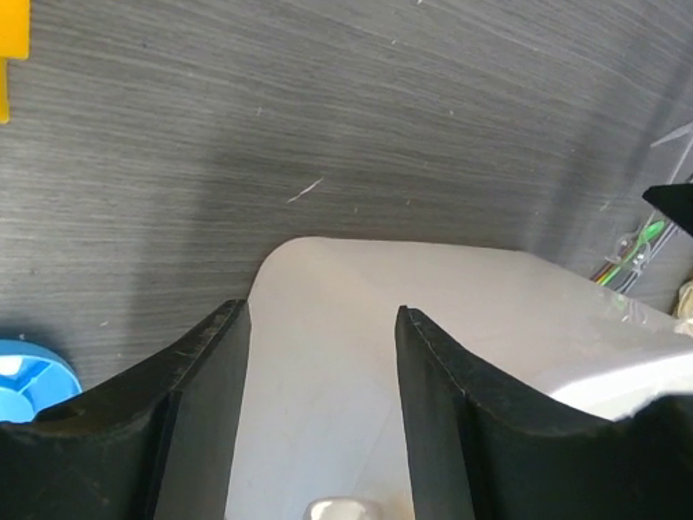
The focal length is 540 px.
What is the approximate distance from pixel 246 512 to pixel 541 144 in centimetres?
32.7

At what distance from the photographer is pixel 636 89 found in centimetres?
46.0

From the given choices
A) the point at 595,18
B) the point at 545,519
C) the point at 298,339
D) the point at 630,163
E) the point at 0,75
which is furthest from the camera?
the point at 630,163

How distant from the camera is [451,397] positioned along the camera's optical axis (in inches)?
3.32

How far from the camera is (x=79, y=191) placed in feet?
0.769

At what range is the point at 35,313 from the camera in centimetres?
24.7

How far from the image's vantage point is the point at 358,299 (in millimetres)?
255

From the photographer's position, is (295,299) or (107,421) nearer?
(107,421)

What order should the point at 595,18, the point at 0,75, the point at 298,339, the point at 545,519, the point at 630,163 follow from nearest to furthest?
the point at 545,519 → the point at 0,75 → the point at 298,339 → the point at 595,18 → the point at 630,163

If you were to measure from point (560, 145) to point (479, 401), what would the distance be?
39.9 centimetres

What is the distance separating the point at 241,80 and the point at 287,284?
0.105 meters

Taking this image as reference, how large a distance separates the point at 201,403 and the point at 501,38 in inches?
12.73

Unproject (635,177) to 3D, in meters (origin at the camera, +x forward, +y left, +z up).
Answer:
(0.528, -0.279, 0.080)

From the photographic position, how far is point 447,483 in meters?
0.088

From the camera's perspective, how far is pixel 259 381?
11.37 inches

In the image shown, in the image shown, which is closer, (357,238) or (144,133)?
(144,133)

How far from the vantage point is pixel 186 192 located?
0.869 feet

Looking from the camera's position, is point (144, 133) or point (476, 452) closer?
point (476, 452)

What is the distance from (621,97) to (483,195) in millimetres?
164

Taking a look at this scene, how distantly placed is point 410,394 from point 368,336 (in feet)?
0.373

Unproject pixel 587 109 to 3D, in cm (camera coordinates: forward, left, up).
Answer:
(43.2, -19.1, 11.9)

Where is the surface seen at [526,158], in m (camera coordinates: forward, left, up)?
(0.414, -0.136, 0.077)

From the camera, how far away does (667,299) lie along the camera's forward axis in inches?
28.85
